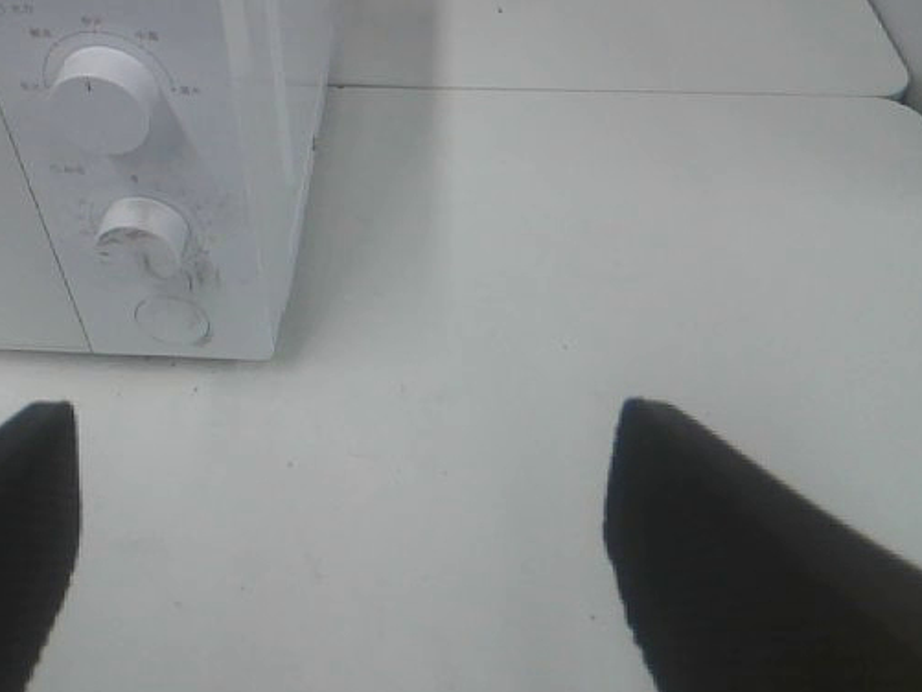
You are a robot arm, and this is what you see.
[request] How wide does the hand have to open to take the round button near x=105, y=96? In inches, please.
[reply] 1.4 inches.
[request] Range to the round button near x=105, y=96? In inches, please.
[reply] 12.7 inches.
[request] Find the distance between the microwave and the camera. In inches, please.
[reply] 12.9 inches.
